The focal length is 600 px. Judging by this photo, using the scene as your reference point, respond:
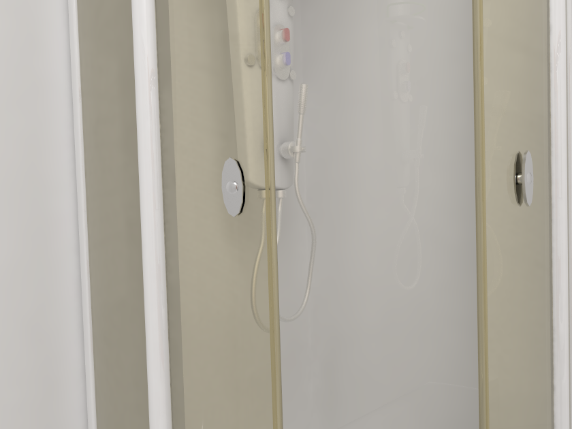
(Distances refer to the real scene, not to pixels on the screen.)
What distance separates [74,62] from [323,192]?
0.92 m

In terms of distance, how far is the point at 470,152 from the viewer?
168 cm

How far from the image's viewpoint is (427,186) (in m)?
1.77

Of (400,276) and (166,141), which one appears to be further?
(400,276)

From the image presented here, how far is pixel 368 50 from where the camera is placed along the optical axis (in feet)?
6.20

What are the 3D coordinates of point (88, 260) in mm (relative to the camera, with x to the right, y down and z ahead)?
(-463, 108, 1408)

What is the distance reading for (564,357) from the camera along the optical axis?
132 centimetres

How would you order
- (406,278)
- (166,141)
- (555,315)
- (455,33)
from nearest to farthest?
1. (166,141)
2. (555,315)
3. (455,33)
4. (406,278)

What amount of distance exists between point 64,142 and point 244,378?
722mm

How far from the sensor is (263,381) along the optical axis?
3.70 ft

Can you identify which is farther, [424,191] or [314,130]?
[314,130]

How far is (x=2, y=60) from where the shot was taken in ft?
4.35

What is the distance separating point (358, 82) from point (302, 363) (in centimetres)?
95

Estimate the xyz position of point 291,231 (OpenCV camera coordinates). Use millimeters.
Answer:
(17, 56, 2017)

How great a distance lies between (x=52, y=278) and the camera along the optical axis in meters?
1.41

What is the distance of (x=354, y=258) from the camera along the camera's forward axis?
1.96 meters

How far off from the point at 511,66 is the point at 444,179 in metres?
0.59

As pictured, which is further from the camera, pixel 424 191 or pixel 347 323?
pixel 347 323

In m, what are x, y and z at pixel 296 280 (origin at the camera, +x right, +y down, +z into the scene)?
(0.04, 0.22, 2.04)

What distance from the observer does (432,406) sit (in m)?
1.79

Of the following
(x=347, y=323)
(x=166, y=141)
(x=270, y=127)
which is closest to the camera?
(x=270, y=127)

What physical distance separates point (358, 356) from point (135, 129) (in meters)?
1.11

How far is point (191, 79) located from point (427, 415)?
1236 millimetres
